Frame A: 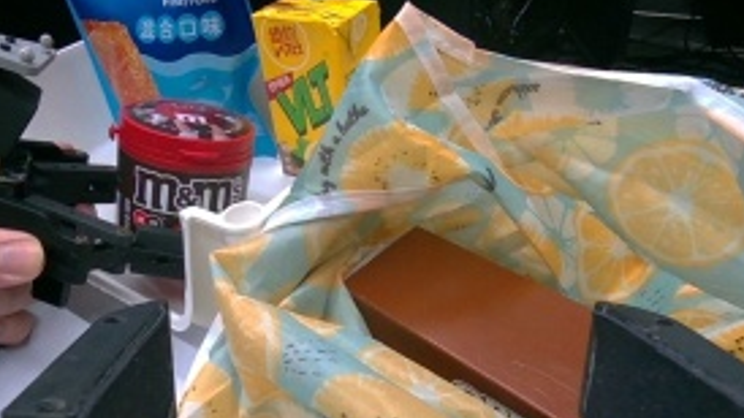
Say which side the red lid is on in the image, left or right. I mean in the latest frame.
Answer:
Left.
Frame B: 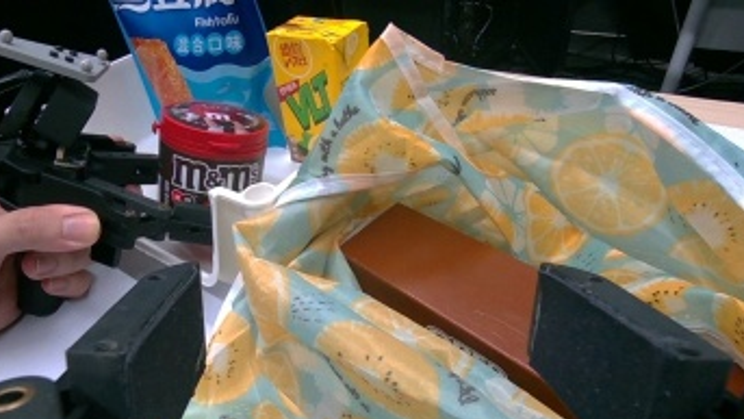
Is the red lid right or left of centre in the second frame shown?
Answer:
Left.
